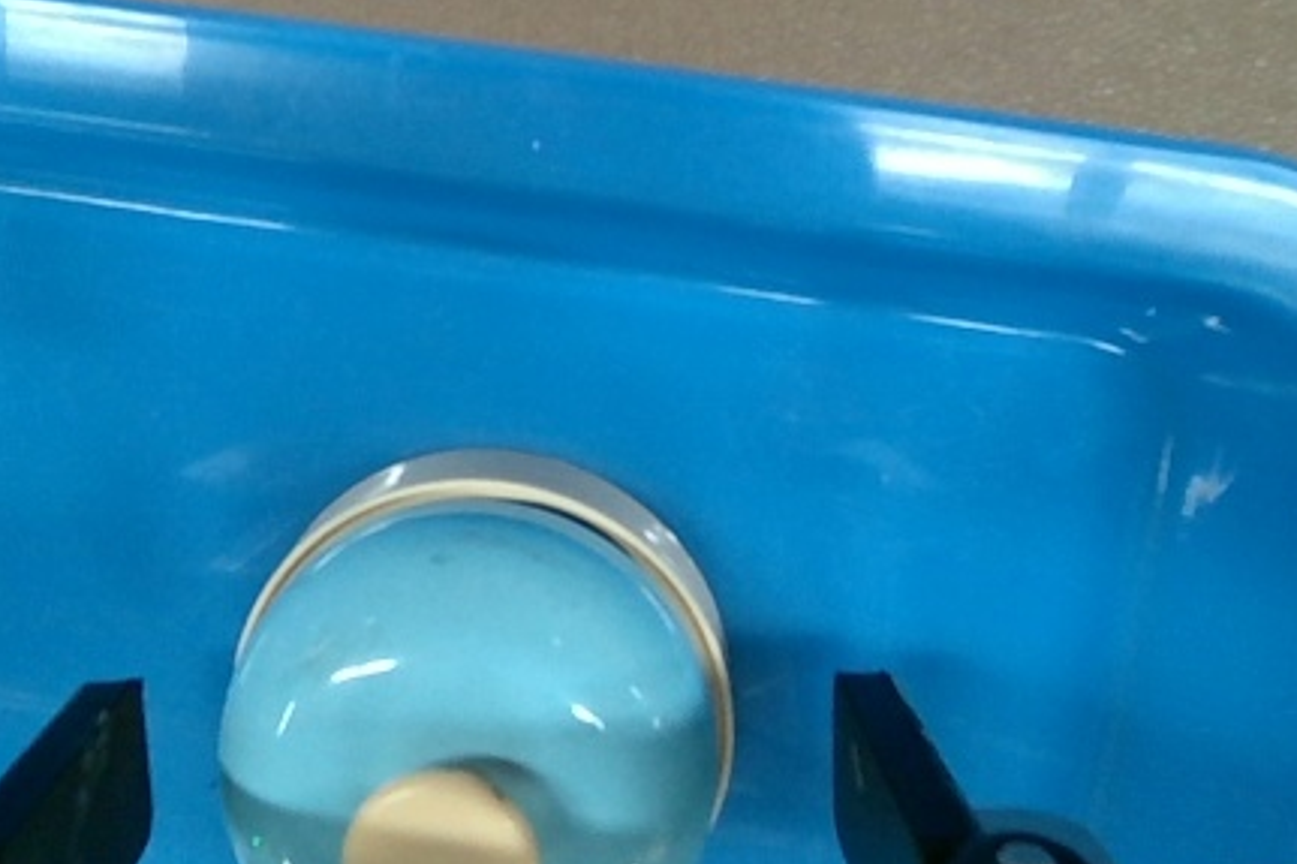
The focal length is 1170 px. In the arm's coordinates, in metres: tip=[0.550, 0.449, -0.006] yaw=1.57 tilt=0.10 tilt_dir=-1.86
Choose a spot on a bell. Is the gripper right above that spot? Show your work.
Bell: at (476, 708)
Spot straight below the gripper: (490, 696)
Offset right in the image ≈ 0.005 m
Offset up in the image ≈ 0.017 m
Image right, in the arm's axes = (cos(yaw), sin(yaw)) = (cos(1.57), sin(1.57)) = (0.001, 1.000)
Image up, in the arm's axes = (-sin(yaw), cos(yaw)) = (-1.000, 0.001)
Move = offset right * image right + offset up * image up = 0.005 * (0.001, 1.000) + 0.017 * (-1.000, 0.001) = (-0.017, 0.005) m
Target = tip + move = (0.550, 0.449) + (-0.017, 0.005) = (0.533, 0.454) m
Distance to move = sqrt((-0.017)^2 + 0.005^2) = 0.018 m
Lined up (within 0.02 m)? 0.018 < 0.02, so yes
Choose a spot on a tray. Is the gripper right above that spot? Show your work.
Tray: at (501, 118)
Spot straight below the gripper: (490, 696)
Offset right in the image ≈ 0.008 m
Offset up in the image ≈ 0.079 m
Image right, in the arm's axes = (cos(yaw), sin(yaw)) = (cos(1.57), sin(1.57)) = (0.001, 1.000)
Image up, in the arm's axes = (-sin(yaw), cos(yaw)) = (-1.000, 0.001)
Move = offset right * image right + offset up * image up = 0.008 * (0.001, 1.000) + 0.079 * (-1.000, 0.001) = (-0.079, 0.008) m
Target = tip + move = (0.550, 0.449) + (-0.079, 0.008) = (0.471, 0.457) m
Distance to move = sqrt((-0.079)^2 + 0.008^2) = 0.079 m
Lined up (within 0.02 m)? 0.079 >= 0.02, so no
